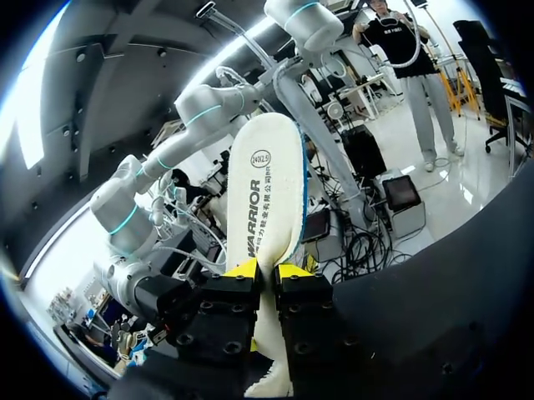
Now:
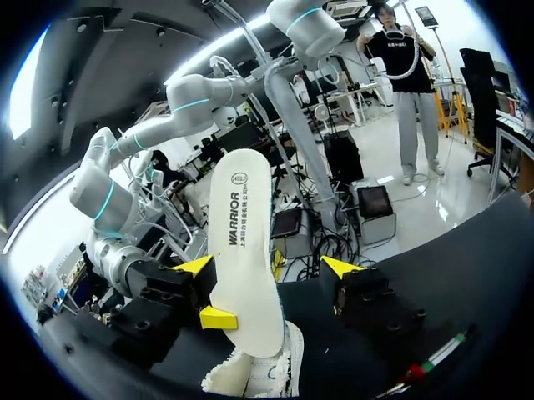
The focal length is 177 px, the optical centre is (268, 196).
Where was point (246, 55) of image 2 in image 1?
[251, 64]
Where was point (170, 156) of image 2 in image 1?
[191, 173]
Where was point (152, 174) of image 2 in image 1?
[174, 192]
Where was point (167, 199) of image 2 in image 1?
[192, 215]
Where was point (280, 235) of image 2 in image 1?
[311, 239]
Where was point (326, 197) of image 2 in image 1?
[352, 194]
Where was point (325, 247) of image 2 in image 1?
[357, 246]
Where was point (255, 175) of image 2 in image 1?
moved
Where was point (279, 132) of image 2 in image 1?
hidden
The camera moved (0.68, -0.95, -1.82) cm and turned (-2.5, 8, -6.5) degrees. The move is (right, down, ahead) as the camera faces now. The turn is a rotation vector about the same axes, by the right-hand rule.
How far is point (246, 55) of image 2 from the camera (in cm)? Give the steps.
In image 1: (251, 64)
Lens distortion: too large to triangulate
Estimated depth ≈ 382.7 cm
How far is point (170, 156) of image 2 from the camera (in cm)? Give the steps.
In image 1: (191, 173)
Lens distortion: too large to triangulate
Estimated depth ≈ 465.8 cm
